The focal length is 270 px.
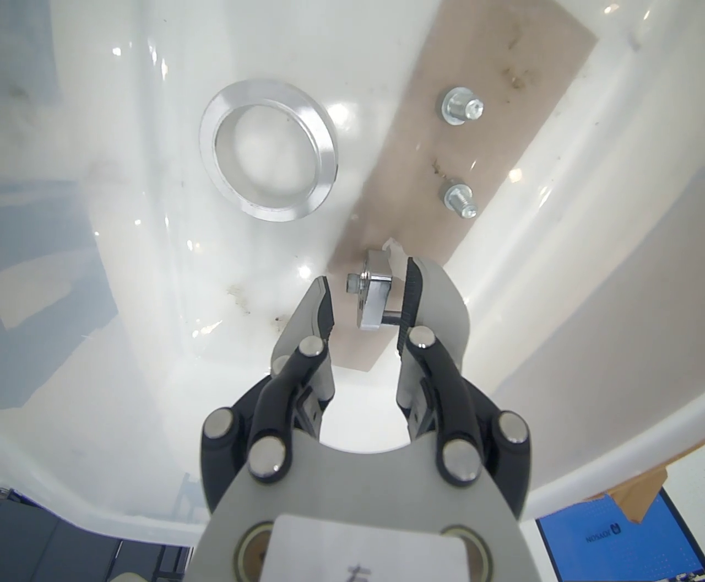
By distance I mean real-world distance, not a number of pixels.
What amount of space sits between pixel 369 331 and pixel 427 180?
0.331 feet

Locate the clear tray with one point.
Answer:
(551, 248)

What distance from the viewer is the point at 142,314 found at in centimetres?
15.1

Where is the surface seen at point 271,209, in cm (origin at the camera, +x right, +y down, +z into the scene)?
(-3.8, -3.0, 10.9)

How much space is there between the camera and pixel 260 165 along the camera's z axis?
10.6 cm

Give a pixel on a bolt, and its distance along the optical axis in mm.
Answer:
[461,105], 95 mm

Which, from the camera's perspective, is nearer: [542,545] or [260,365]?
[260,365]

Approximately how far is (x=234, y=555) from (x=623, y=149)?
19.7cm

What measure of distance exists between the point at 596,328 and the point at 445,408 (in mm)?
164

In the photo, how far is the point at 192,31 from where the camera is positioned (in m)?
0.08

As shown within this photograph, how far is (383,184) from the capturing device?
0.12 meters

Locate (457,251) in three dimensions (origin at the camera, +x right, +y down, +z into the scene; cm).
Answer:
(5.1, -1.5, 14.4)

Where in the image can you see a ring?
(327, 156)

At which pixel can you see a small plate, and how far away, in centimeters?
[375,295], 12.0 centimeters

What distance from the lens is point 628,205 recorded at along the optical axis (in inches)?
5.35

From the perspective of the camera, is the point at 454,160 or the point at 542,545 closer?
the point at 454,160

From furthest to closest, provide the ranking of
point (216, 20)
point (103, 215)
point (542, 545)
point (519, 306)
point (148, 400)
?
point (542, 545), point (148, 400), point (519, 306), point (103, 215), point (216, 20)

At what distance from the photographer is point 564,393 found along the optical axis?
0.580ft

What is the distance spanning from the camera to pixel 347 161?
11.1cm

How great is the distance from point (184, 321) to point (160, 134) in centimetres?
10.7

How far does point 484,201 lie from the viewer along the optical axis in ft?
0.42
